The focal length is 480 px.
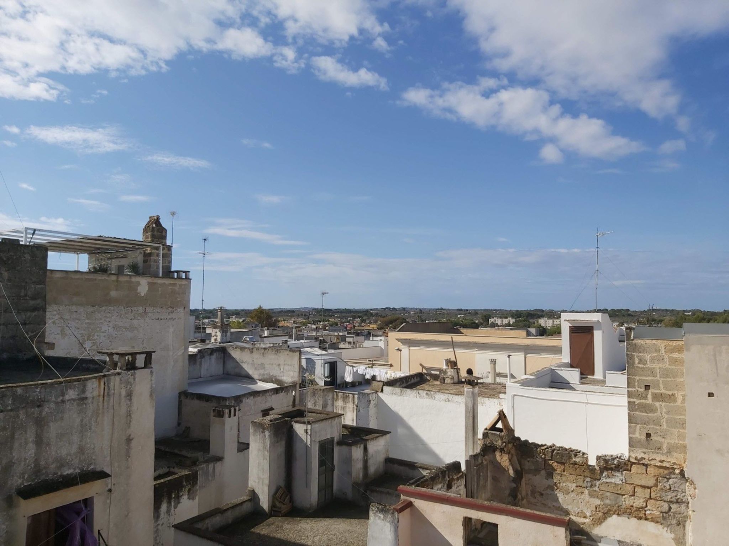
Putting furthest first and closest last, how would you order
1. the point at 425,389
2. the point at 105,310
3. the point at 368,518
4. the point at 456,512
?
1. the point at 425,389
2. the point at 105,310
3. the point at 368,518
4. the point at 456,512

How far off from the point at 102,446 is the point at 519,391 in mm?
11772

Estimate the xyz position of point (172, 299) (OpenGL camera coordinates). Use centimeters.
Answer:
(-696, -95, -1748)

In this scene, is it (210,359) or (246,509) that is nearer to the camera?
(246,509)

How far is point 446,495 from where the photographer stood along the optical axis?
24.2 feet

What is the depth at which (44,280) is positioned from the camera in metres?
9.06

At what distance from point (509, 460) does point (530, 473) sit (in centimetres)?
47

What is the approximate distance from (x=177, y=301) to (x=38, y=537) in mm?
11496

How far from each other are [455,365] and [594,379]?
6862 mm

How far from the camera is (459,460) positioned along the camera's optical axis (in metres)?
18.0

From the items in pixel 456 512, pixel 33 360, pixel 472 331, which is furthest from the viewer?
pixel 472 331

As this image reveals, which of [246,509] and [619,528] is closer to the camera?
[619,528]

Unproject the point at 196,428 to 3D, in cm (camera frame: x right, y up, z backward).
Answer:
(-599, -553, -1714)

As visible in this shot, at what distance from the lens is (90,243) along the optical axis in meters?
15.1

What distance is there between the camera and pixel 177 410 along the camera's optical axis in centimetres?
1745

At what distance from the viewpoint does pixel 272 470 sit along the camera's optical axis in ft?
39.2

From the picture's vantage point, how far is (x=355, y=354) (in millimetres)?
37031

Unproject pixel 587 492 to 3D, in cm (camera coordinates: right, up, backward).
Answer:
(412, -406, -890)

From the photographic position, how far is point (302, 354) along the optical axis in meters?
23.8

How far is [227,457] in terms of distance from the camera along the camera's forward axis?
1373cm

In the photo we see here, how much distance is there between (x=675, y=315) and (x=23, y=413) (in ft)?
167

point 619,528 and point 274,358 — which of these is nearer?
point 619,528

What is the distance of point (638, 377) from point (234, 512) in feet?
30.3
